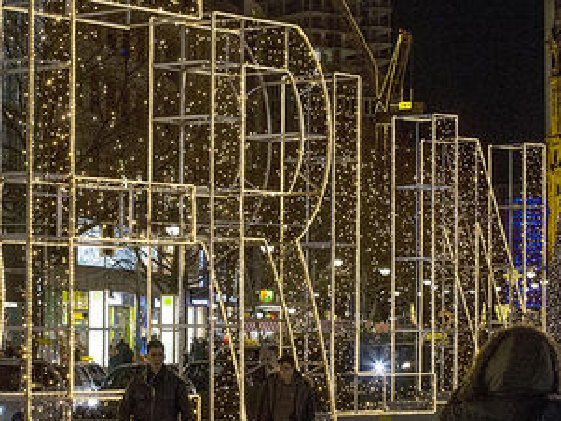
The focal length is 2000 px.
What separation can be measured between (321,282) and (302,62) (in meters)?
8.22

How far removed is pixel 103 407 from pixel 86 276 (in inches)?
1669

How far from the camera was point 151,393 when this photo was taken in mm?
16391

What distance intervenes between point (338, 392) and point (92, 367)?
7.02m

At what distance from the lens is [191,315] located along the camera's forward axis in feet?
218

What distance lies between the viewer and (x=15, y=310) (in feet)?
184

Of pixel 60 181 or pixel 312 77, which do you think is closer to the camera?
pixel 60 181

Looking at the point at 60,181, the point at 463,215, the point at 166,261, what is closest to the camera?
the point at 60,181

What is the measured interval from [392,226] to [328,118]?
4477 millimetres

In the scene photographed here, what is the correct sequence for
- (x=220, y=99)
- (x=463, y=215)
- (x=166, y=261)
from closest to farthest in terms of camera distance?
(x=463, y=215) → (x=220, y=99) → (x=166, y=261)

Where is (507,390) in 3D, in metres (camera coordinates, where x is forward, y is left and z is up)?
(8.20, -0.93, -0.74)

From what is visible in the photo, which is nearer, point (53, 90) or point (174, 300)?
point (53, 90)

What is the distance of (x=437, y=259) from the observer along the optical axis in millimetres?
26477

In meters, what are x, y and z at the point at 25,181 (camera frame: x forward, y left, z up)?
(16.11, 2.06, 0.23)

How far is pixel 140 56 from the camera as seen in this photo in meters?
59.4

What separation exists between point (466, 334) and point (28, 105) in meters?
21.0

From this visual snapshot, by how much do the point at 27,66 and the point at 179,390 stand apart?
296 centimetres

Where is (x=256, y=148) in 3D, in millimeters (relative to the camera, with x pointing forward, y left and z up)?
(69521, 842, 2169)

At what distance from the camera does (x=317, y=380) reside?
33.7 metres

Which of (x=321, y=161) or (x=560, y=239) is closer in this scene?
(x=321, y=161)

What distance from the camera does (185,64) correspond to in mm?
18391

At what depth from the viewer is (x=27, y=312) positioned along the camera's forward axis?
50.4ft

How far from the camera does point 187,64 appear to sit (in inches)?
723
